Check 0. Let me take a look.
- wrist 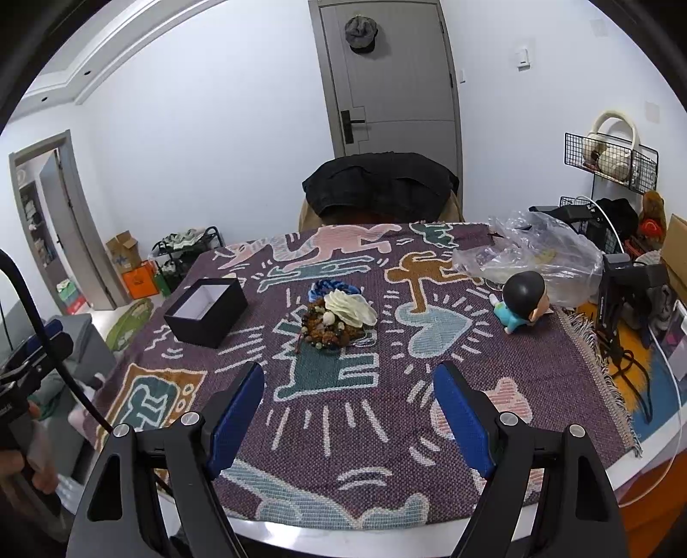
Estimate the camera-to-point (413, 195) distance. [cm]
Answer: Its depth is about 74.0 centimetres.
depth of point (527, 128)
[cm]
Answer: About 74.4 centimetres.
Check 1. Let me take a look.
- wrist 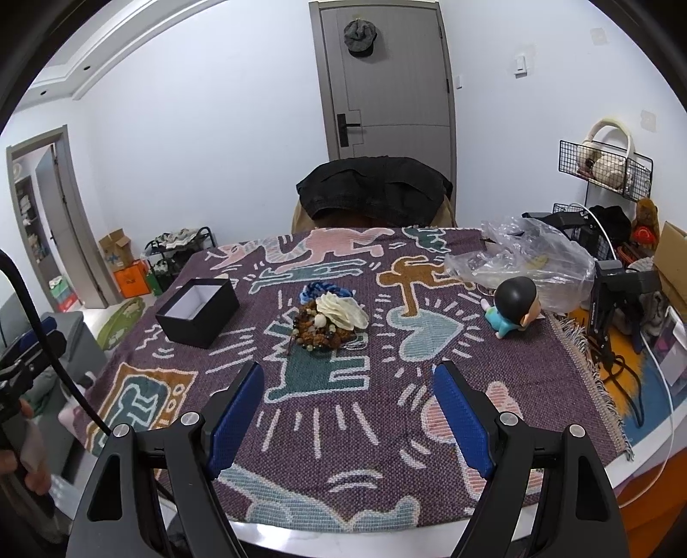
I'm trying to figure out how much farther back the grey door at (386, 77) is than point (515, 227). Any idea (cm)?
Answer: About 83.8 centimetres.
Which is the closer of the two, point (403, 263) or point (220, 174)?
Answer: Point (403, 263) is closer to the camera.
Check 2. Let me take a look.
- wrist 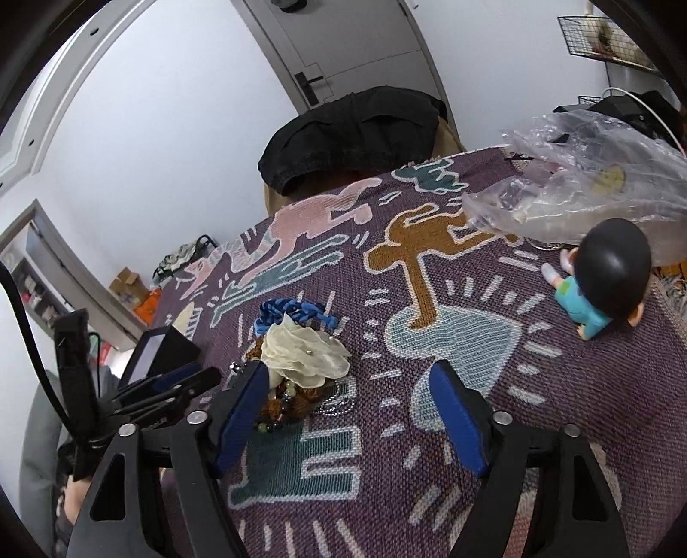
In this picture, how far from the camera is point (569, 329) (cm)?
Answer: 14.9 centimetres.
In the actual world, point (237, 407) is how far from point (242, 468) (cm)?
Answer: Approximately 16.1 centimetres.
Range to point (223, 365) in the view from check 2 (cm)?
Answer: About 28.8 centimetres from the camera.
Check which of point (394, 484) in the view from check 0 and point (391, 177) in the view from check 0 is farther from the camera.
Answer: Point (391, 177) in the view from check 0, by depth.
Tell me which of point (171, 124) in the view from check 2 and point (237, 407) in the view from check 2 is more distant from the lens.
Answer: Point (171, 124) in the view from check 2.
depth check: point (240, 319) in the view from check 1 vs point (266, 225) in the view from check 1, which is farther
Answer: Point (266, 225) in the view from check 1 is the farther one.
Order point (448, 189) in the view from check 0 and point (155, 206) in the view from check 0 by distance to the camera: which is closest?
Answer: I'd say point (448, 189) in the view from check 0.
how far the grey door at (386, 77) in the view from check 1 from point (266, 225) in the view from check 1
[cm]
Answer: Straight line: 139.0 centimetres.
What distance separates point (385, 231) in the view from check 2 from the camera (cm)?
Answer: Looks like 32.7 centimetres.
